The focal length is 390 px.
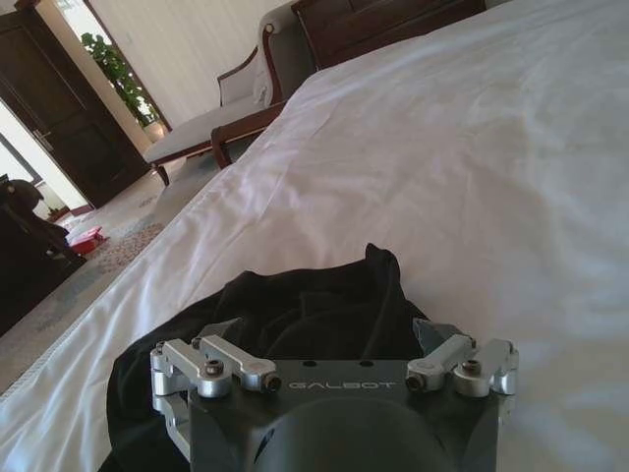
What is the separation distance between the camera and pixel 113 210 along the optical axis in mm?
3993

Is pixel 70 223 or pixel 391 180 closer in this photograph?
pixel 391 180

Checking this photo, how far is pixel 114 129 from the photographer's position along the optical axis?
457.7 cm

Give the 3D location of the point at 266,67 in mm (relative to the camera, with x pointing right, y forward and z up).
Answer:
(-310, 2718, 1215)

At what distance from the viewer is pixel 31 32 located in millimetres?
3955

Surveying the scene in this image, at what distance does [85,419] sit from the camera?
1.266 ft

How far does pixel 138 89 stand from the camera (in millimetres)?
4946

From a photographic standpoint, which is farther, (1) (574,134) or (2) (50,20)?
(2) (50,20)

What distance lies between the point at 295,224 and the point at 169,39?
3840mm

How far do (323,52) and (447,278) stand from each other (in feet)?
9.133

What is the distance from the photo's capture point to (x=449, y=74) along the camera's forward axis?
0.745 m

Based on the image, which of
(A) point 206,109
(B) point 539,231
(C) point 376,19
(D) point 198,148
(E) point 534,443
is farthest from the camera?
(A) point 206,109

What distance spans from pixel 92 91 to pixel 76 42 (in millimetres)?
534

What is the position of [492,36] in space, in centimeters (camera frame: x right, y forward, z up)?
(39.6, 83.0, 43.9)

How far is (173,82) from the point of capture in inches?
153.88

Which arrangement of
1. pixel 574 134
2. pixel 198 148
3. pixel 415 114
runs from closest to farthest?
pixel 574 134 < pixel 415 114 < pixel 198 148

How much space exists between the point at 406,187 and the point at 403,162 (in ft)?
0.238

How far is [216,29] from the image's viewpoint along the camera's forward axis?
3427 millimetres

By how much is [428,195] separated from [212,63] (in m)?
3.727

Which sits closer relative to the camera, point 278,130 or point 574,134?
point 574,134

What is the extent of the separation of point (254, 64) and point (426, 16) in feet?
5.176

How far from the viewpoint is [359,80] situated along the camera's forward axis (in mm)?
1020

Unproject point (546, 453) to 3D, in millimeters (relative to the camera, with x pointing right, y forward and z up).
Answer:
(132, 213, -120)
